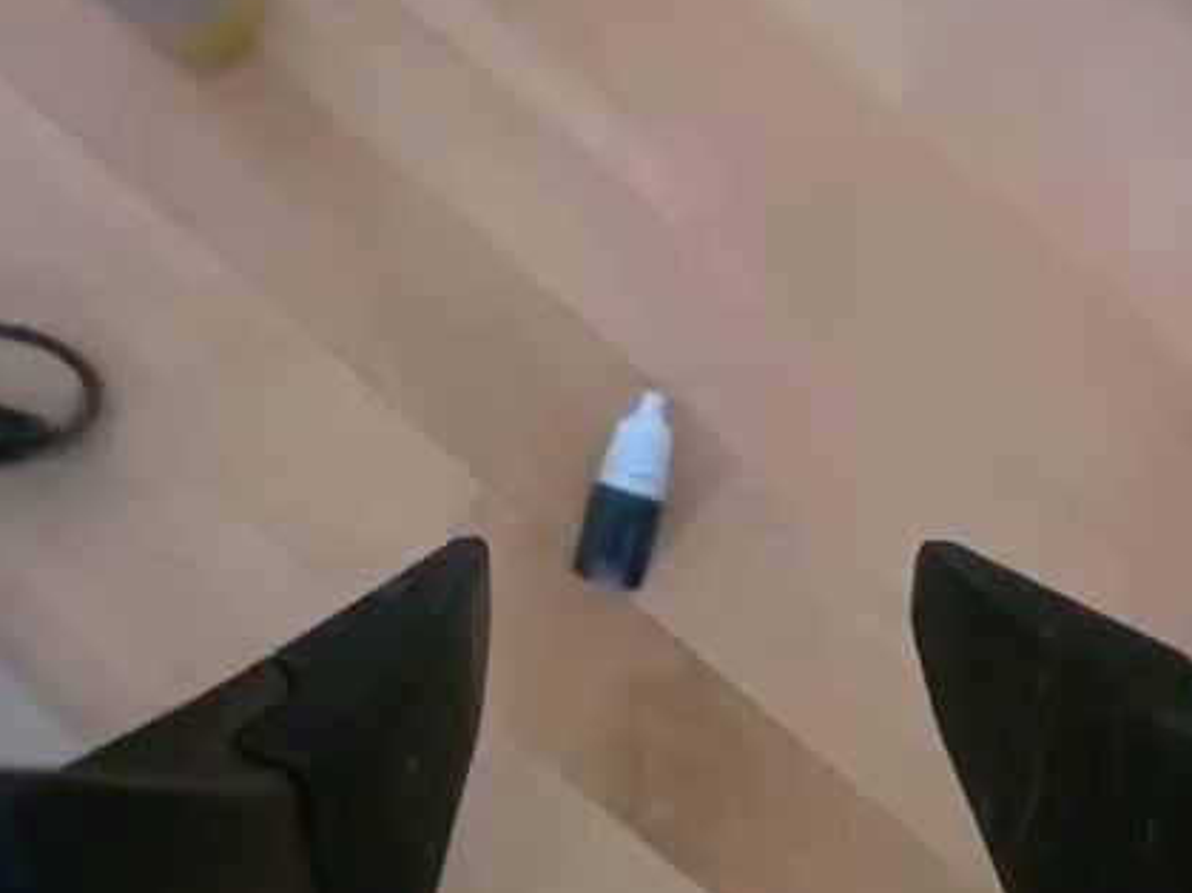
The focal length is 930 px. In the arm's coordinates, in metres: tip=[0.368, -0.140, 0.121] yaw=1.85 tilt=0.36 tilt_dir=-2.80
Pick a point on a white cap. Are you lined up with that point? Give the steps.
White cap: at (638, 456)
Going straight down, the gripper lands at: (680, 518)
Error right in the picture ~ -0.011 m
Error up in the picture ~ 0.017 m
Picture right, in the arm's axes = (cos(yaw), sin(yaw)) = (cos(1.85), sin(1.85)) = (-0.276, 0.961)
Picture up, in the arm's axes = (-sin(yaw), cos(yaw)) = (-0.961, -0.276)
Move = error right * picture right + error up * picture up = -0.011 * (-0.276, 0.961) + 0.017 * (-0.961, -0.276) = (-0.013, -0.015) m
New position = tip + move = (0.368, -0.140) + (-0.013, -0.015) = (0.355, -0.155) m
Distance to move = sqrt((-0.013)**2 + (-0.015)**2) = 0.01985 m
Lined up (within 0.02 m)? 0.01985 < 0.02, so yes
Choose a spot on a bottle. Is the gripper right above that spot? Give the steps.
Bottle: at (618, 530)
Going straight down, the gripper lands at: (680, 518)
Error right in the picture ~ -0.016 m
Error up in the picture ~ -0.002 m
Picture right, in the arm's axes = (cos(yaw), sin(yaw)) = (cos(1.85), sin(1.85)) = (-0.276, 0.961)
Picture up, in the arm's axes = (-sin(yaw), cos(yaw)) = (-0.961, -0.276)
Move = error right * picture right + error up * picture up = -0.016 * (-0.276, 0.961) + (-0.002) * (-0.961, -0.276) = (0.006, -0.015) m
New position = tip + move = (0.368, -0.140) + (0.006, -0.015) = (0.374, -0.155) m
Distance to move = sqrt(0.006**2 + (-0.015)**2) = 0.016 m
Lined up (within 0.02 m)? 0.016 < 0.02, so yes
